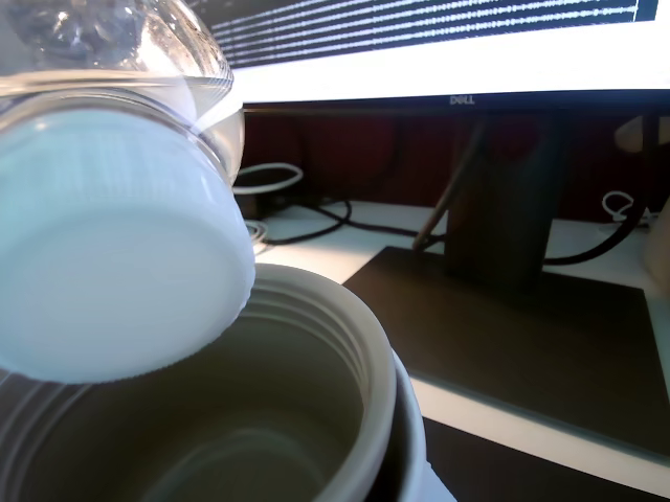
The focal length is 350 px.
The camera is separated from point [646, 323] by 24 centimeters.
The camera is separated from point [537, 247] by 27 centimeters.
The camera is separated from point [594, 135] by 40 centimeters.
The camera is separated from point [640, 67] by 14 centimeters.
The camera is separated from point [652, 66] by 14 centimeters.
